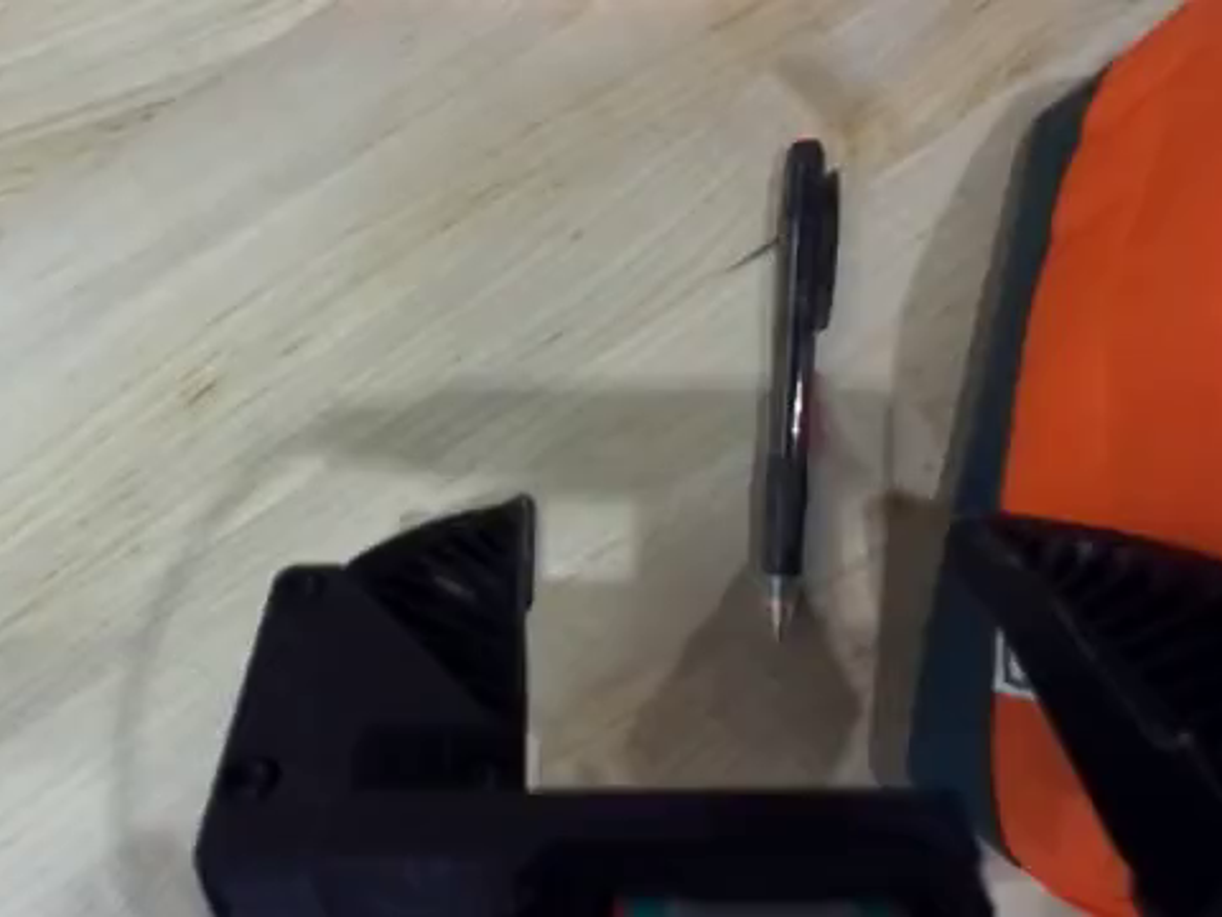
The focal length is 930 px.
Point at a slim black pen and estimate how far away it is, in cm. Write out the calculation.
Location: (798, 383)
Opposite edges: (783, 630), (814, 140)
Size in pixels = √((814 - 783)² + (630 - 140)²) = 491 px
True size ≈ 14.3 cm
Depth = focal length · true size / size in pixels = 930 · 14.3 / 491 = 27.1 cm
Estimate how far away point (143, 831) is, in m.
0.264
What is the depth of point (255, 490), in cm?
27.4
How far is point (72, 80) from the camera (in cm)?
28.7
